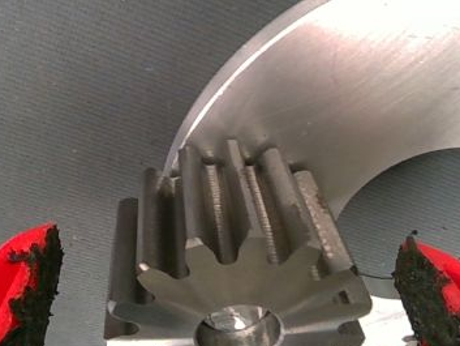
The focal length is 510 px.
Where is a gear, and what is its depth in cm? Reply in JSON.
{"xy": [237, 293], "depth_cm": 8.7}
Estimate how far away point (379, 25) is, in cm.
10.2
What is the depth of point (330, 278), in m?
0.088
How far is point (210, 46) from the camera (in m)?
0.110
